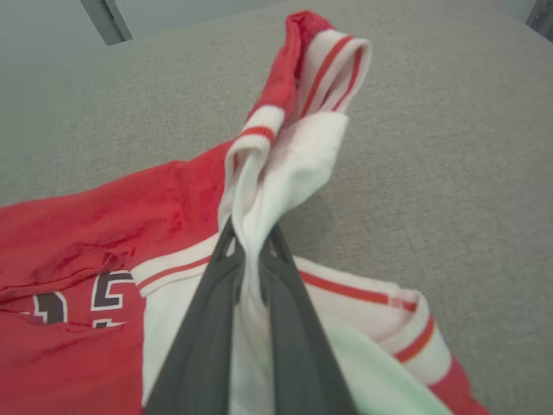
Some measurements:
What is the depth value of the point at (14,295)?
159 mm.
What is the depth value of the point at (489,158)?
197 mm.
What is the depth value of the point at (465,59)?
251 mm.
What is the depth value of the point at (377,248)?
173 mm.
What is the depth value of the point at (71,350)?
147 mm.
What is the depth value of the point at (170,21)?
581 mm.
